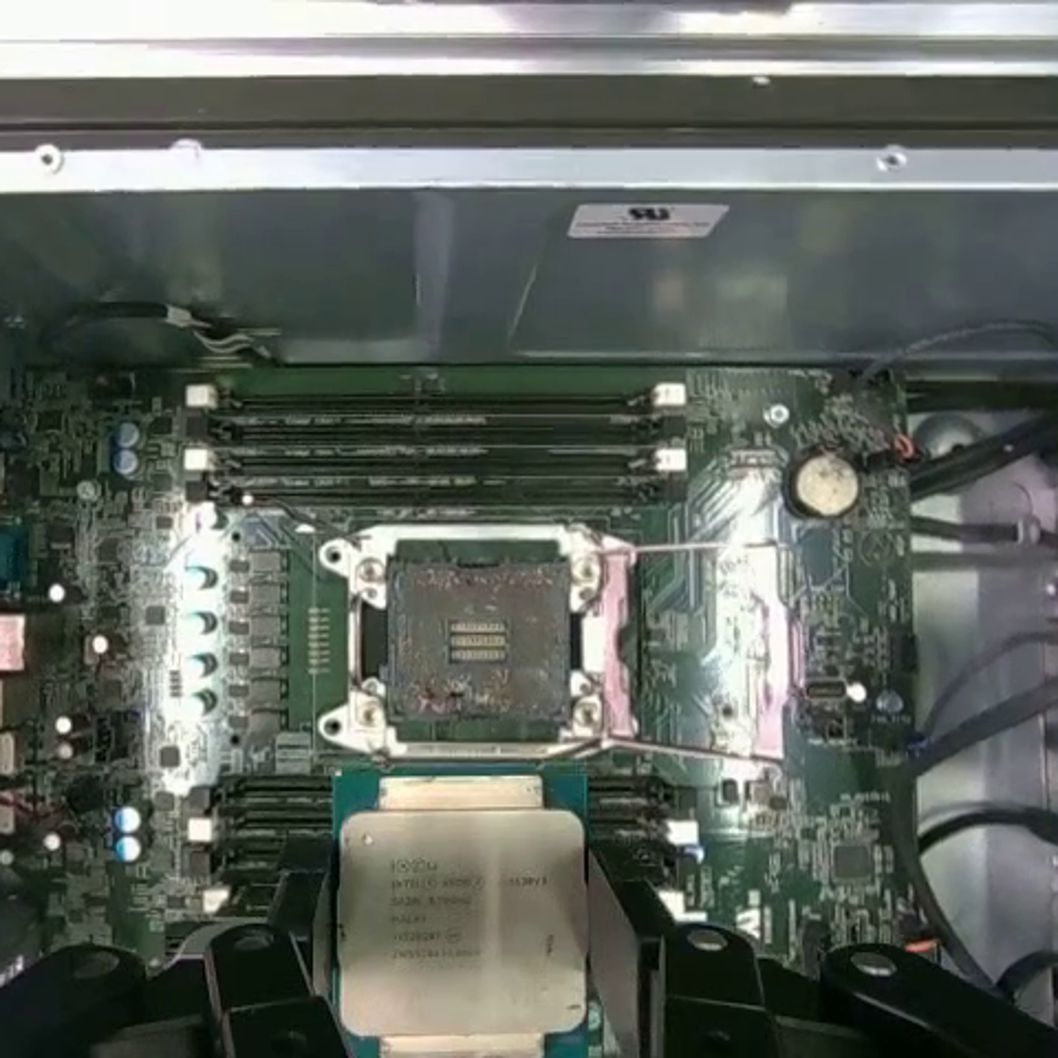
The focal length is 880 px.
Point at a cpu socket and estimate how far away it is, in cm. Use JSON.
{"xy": [488, 627], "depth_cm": 28.4}
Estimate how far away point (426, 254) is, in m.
0.193
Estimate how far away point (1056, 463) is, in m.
0.300
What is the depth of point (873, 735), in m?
0.284
